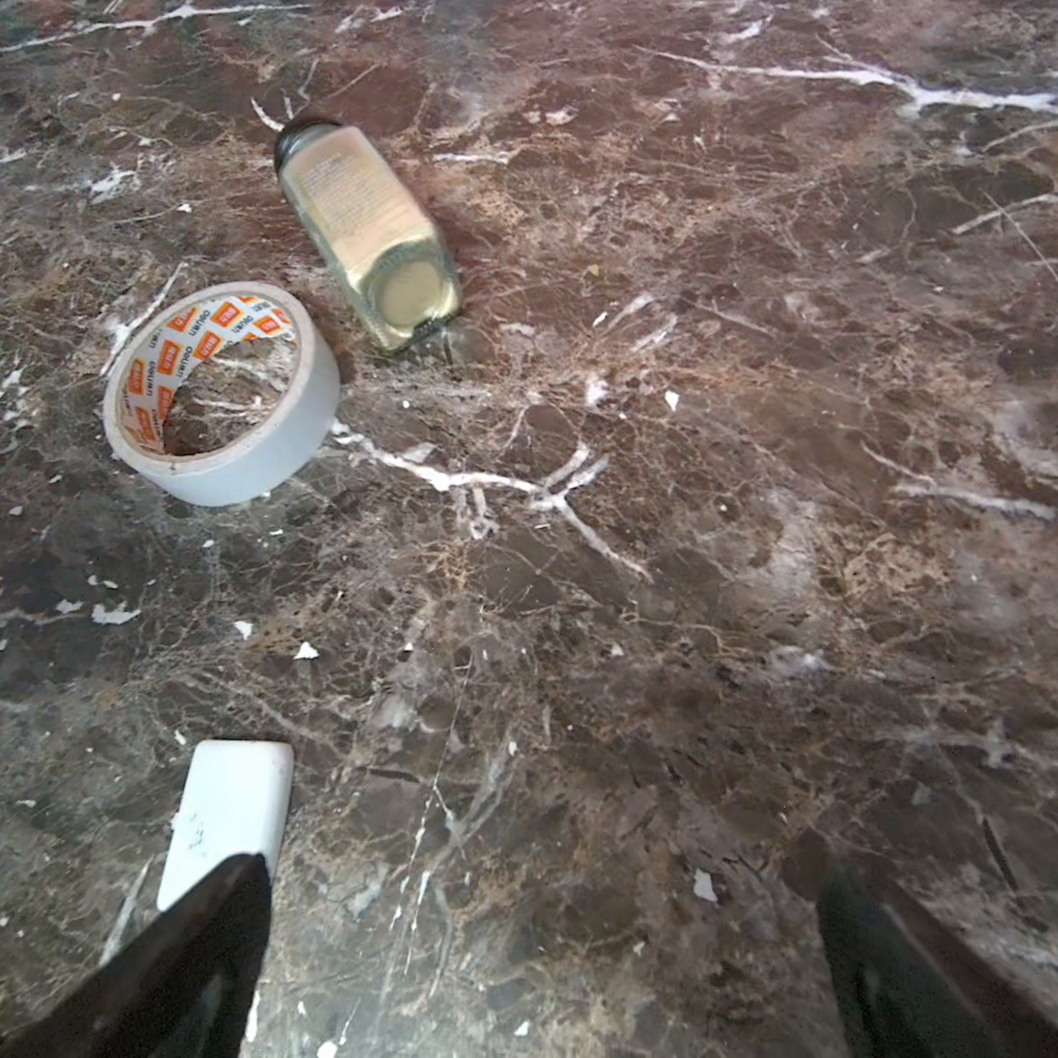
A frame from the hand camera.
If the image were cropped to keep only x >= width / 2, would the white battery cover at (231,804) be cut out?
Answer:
yes
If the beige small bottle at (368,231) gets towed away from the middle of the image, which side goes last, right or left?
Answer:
right
